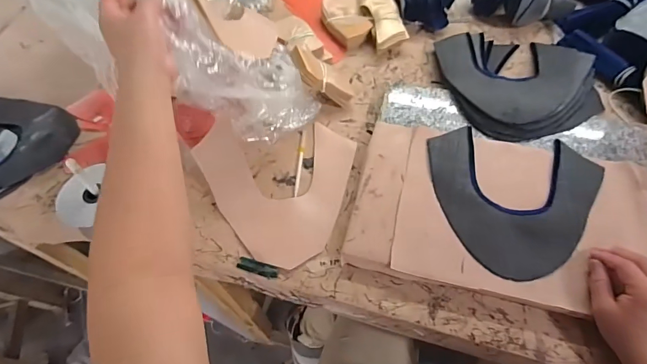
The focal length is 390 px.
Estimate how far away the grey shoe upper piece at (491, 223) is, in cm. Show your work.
Edges: (431, 177), (604, 177)
Real size ≈ 22.5 cm
Apparent size = 604 - 431 = 173 px
Distance from the camera = focal length * real size / apparent size = 390 * 22.5 / 173 = 50.7 cm
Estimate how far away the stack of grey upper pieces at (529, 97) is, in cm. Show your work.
Edges: (442, 78), (602, 105)
Real size ≈ 25.3 cm
Apparent size = sqrt((602 - 442)^2 + (105 - 78)^2) = 162 px
Distance from the camera = focal length * real size / apparent size = 390 * 25.3 / 162 = 60.9 cm
